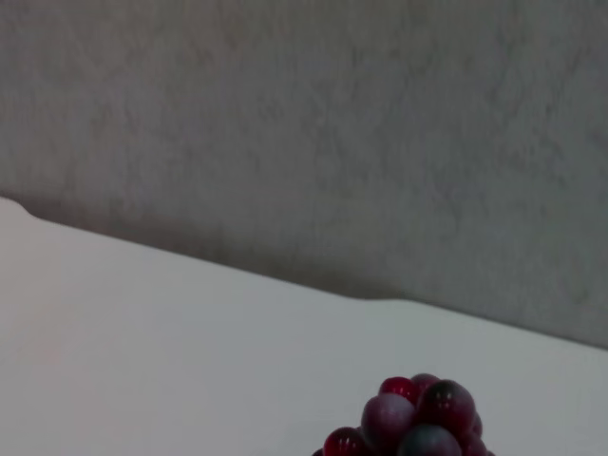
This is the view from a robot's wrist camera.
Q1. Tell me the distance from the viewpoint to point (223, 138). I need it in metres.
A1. roughly 0.511 metres

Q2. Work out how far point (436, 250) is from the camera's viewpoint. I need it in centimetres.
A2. roughly 48.9 centimetres

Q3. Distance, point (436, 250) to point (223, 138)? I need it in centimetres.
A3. roughly 21.0 centimetres

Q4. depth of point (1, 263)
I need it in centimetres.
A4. roughly 47.3 centimetres

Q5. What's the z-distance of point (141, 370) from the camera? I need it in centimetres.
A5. roughly 37.4 centimetres

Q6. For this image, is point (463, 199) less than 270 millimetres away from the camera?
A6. nope

